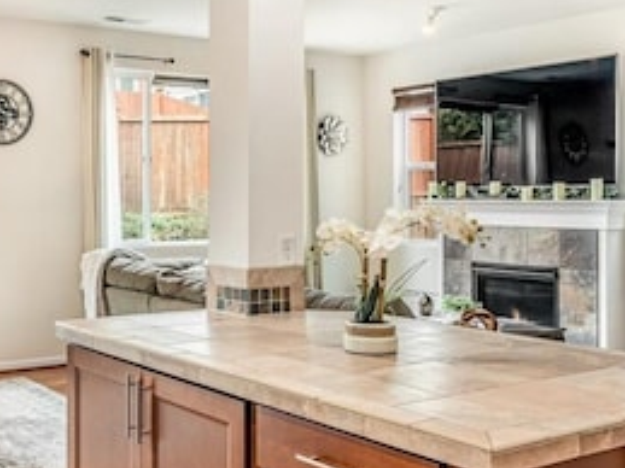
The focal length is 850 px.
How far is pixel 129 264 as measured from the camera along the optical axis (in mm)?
5934

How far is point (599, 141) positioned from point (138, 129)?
354 cm

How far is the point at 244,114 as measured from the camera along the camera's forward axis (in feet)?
10.0

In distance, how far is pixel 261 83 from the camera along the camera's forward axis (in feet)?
10.1

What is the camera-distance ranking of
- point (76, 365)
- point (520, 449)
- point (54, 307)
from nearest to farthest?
point (520, 449), point (76, 365), point (54, 307)

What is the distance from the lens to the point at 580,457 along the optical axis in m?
1.78

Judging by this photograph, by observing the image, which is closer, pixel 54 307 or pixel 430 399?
pixel 430 399

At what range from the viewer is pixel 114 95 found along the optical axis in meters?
6.86

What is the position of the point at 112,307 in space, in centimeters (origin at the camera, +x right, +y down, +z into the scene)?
(-146, 54, 607)

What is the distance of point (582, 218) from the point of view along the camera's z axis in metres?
6.81

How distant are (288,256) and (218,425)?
115 centimetres

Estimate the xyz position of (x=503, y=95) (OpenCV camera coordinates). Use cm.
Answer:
(148, -112, 732)

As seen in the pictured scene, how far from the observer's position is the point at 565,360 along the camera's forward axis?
2.32 metres

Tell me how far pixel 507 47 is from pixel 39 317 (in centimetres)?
446

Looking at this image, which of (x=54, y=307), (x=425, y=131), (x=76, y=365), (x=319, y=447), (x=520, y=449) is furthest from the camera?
(x=425, y=131)

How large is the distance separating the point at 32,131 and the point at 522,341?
15.9ft

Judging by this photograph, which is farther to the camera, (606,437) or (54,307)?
(54,307)

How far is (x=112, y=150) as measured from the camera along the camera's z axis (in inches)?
267

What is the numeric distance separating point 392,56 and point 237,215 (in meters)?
5.78

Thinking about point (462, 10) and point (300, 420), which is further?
point (462, 10)

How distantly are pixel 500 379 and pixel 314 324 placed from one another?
914 millimetres

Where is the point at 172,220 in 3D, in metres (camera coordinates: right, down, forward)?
(-1.22, -0.11, 7.31)

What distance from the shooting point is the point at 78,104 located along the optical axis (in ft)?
21.9
